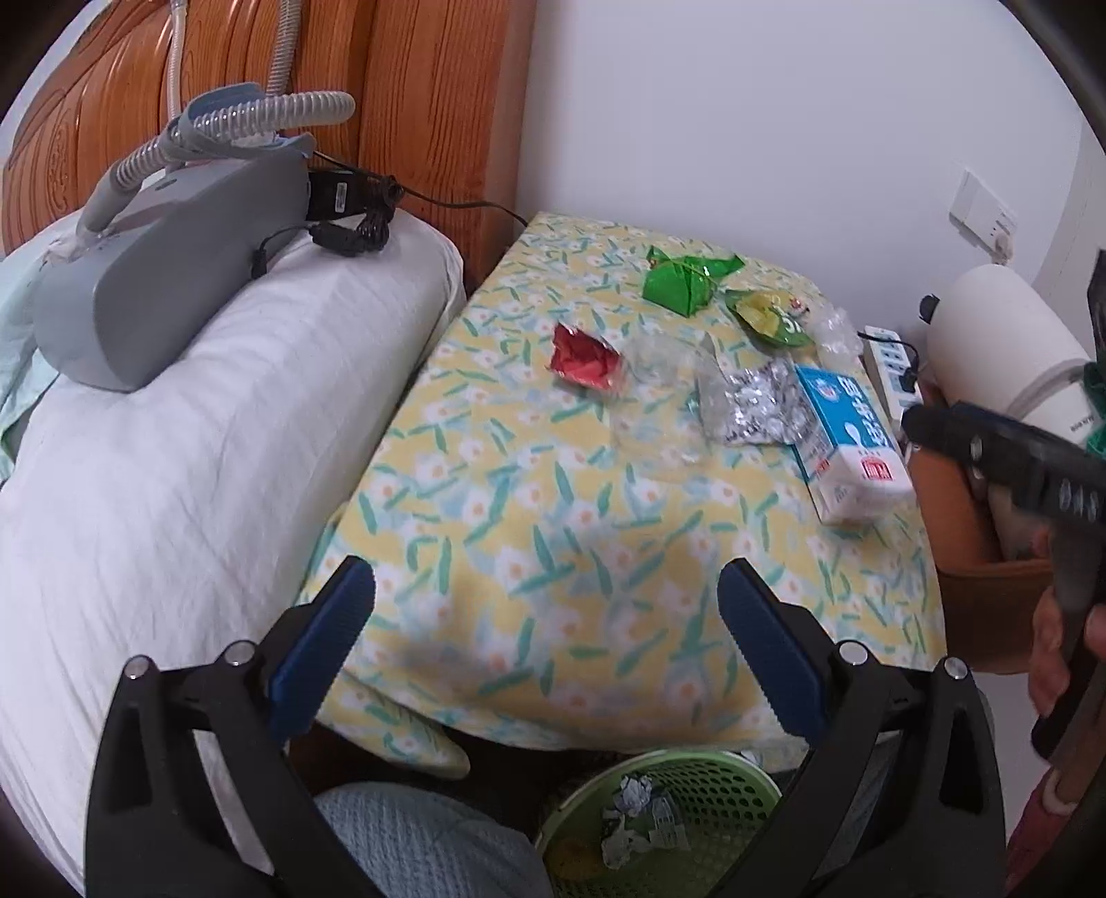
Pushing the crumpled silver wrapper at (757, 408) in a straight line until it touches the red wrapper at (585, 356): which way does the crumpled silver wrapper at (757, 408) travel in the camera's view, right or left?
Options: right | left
left

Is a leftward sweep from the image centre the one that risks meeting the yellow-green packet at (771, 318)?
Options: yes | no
no

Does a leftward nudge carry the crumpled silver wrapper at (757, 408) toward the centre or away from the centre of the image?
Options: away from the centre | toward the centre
toward the centre

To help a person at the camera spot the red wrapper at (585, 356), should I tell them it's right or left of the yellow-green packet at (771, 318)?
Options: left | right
left

